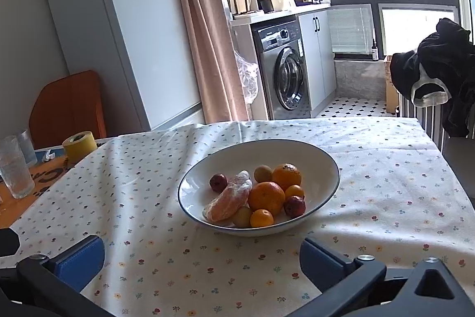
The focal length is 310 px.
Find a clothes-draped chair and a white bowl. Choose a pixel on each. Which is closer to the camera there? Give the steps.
Clothes-draped chair: at (442, 74), depth ≈ 86.2 cm
White bowl: at (315, 157), depth ≈ 40.8 cm
Depths: 40.8 < 86.2
Closer to the camera: white bowl
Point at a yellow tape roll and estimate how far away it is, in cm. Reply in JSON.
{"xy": [79, 146], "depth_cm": 69.5}
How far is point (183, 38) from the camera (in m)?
1.314
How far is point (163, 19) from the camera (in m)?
1.207
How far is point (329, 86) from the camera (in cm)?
259.6
